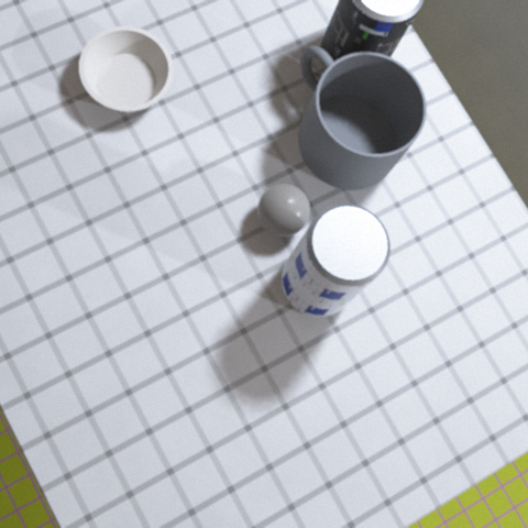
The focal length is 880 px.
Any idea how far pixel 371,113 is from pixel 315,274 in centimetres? approx. 22.7 cm
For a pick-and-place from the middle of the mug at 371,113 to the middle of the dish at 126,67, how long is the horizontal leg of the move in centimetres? approx. 21.4 cm
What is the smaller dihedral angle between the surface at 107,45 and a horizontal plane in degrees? approx. 66 degrees
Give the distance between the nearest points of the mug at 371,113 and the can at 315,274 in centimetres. approx. 5.9 cm
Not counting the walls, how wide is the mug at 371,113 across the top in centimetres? approx. 9.2 cm
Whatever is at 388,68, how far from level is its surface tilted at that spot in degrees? approx. 90 degrees
